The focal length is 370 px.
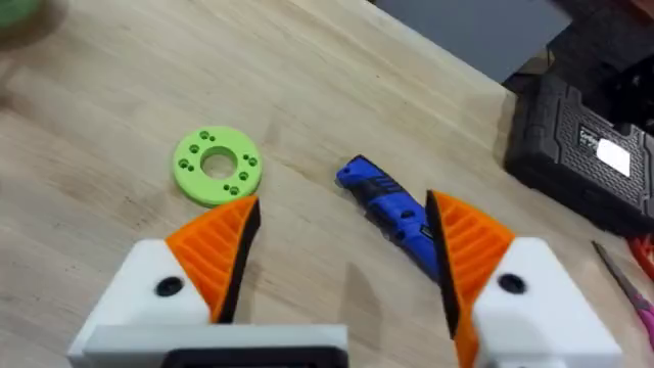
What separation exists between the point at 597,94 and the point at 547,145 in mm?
2106

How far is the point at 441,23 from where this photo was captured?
1459 millimetres

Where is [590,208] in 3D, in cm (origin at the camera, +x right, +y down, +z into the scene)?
(36.7, 4.2, 52.9)

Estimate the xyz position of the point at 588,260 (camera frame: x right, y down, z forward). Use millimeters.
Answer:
(361, 115, 524)

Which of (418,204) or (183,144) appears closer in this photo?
(183,144)

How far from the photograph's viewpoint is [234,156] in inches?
15.73

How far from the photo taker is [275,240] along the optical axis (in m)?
0.40

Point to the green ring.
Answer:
(218,167)

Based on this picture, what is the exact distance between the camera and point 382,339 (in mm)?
396

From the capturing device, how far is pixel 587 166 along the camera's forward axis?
1.654 feet

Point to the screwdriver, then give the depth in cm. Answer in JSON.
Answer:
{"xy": [396, 217], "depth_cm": 41.3}

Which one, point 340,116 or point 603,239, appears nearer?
point 340,116

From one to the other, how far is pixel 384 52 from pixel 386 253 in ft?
0.96

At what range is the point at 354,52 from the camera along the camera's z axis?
0.53 metres

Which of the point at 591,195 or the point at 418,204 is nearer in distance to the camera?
the point at 418,204

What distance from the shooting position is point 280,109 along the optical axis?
0.46 metres

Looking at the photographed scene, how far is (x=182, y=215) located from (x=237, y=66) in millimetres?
196

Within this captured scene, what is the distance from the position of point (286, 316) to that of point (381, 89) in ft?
1.05

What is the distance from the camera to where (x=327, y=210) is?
1.407ft
